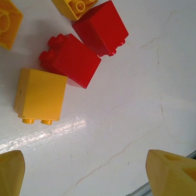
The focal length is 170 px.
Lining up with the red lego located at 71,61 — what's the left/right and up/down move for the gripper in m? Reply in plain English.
Go 0.011 m to the left and 0.034 m up.
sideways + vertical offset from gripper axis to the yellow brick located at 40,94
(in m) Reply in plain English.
Correction is 0.034 m to the left and 0.013 m up.
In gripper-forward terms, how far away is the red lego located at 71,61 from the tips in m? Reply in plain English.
0.073 m in the pointing direction.
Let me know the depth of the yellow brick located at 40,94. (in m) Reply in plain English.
Roughly 0.135 m from the viewpoint.
